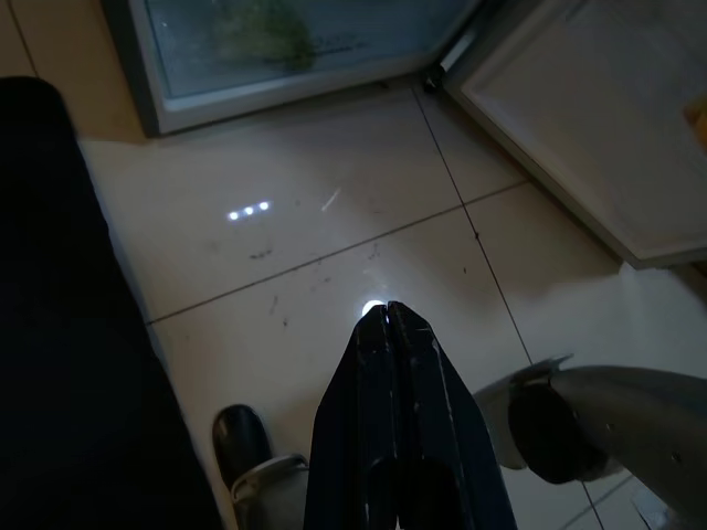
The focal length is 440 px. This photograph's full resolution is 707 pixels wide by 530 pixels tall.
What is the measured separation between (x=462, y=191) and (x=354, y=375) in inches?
29.92

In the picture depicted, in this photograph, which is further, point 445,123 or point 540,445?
point 445,123

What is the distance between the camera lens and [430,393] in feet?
0.245

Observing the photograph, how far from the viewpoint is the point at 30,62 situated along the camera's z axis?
23.37 inches

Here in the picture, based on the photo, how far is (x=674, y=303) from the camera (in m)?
0.878

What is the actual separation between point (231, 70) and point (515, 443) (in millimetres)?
525

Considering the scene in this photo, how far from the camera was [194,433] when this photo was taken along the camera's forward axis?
0.573 metres

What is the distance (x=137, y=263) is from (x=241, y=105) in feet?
0.867

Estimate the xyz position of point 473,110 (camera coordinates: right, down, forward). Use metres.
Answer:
(0.206, -0.263, 0.762)

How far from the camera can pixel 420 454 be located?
0.219 ft

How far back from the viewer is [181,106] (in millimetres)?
563

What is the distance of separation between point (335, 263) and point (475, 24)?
0.411 metres

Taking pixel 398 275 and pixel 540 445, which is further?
pixel 398 275

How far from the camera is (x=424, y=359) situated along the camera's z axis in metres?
0.081

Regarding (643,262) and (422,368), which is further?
(643,262)

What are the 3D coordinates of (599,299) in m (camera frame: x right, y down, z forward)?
(0.468, 0.069, 0.838)

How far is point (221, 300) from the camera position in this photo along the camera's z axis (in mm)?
627

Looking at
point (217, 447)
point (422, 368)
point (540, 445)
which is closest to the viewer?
point (422, 368)

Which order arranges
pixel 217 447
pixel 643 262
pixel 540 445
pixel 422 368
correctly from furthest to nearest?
pixel 643 262 > pixel 217 447 > pixel 540 445 > pixel 422 368

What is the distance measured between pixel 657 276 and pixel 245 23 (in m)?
0.880

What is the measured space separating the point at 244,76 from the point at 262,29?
9.3 centimetres

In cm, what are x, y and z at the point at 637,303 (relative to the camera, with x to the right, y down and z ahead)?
(55.5, 7.8, 85.7)

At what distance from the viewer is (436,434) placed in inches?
2.71
